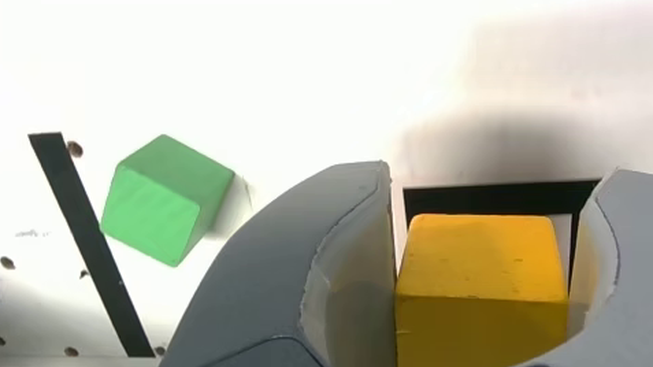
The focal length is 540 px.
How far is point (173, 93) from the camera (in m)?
0.253
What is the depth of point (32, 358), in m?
0.353
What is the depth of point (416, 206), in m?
0.262
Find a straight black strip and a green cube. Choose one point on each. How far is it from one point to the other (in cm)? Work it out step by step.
Straight black strip: at (49, 145), depth ≈ 27.5 cm
Green cube: at (167, 191), depth ≈ 23.0 cm
Difference in the image plane ≈ 8.4 cm
Depth difference = 27.5 - 23.0 = 4.5 cm
Distance = sqrt(difference in the image plane^2 + depth difference^2) = sqrt(8.4^2 + 4.5^2) = 9.5 cm
